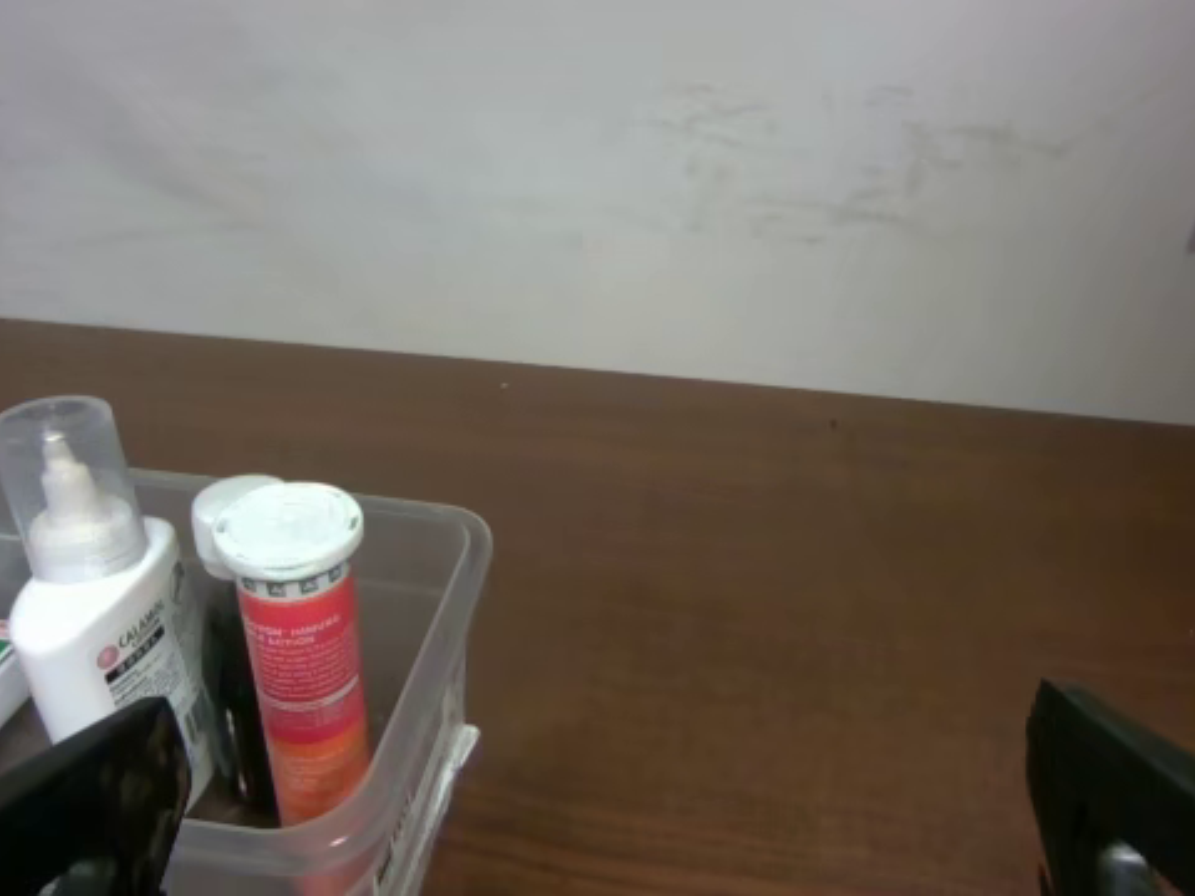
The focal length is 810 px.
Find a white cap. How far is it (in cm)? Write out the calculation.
Pixel: (287, 531)
Edge pixels: (215, 532), (362, 532)
Span in the image = 362 − 215 = 147 px
Actual span ≈ 3.4 cm
Distance from the camera = focal length × actual span / span in the image = 810 × 3.4 / 147 = 18.7 cm
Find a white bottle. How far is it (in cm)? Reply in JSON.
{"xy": [103, 623], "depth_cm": 22.6}
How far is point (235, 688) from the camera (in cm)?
25.7
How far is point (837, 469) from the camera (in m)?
0.511
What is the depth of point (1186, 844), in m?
0.064
